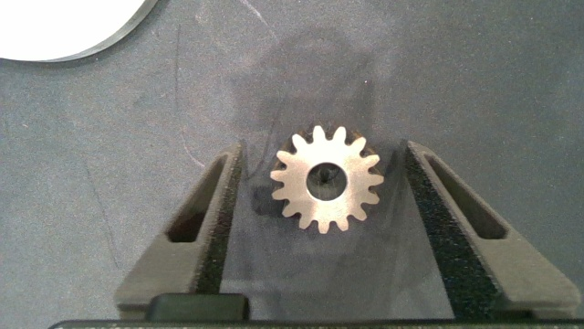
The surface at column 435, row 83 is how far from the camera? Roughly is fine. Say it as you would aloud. twelve centimetres
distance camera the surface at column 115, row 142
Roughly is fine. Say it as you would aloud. fourteen centimetres
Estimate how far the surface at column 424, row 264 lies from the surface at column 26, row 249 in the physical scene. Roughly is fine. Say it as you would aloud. twenty-one centimetres
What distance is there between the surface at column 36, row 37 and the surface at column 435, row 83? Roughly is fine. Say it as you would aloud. seventeen centimetres
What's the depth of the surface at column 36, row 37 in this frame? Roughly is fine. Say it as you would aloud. twelve centimetres
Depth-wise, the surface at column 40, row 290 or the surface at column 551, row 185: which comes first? the surface at column 551, row 185
